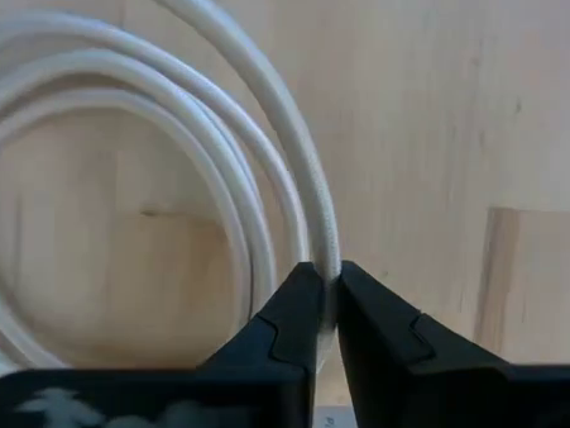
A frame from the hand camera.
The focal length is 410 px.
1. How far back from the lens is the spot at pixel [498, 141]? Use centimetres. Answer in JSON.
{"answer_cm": 14}
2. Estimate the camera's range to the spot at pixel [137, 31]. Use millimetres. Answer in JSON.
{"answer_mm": 142}
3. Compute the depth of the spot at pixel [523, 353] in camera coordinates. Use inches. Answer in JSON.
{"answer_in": 6}
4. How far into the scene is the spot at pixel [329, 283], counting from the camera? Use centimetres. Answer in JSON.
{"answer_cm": 10}
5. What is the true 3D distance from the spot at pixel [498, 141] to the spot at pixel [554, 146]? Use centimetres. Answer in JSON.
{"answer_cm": 2}
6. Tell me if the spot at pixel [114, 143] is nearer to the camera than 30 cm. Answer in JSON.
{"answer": true}
